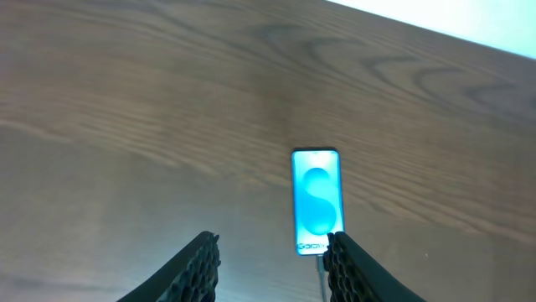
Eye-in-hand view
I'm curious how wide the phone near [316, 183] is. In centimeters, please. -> approximately 7.4 centimeters
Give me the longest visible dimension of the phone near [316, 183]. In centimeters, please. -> approximately 16.2 centimeters
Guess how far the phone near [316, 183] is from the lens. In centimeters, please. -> approximately 42.1 centimeters
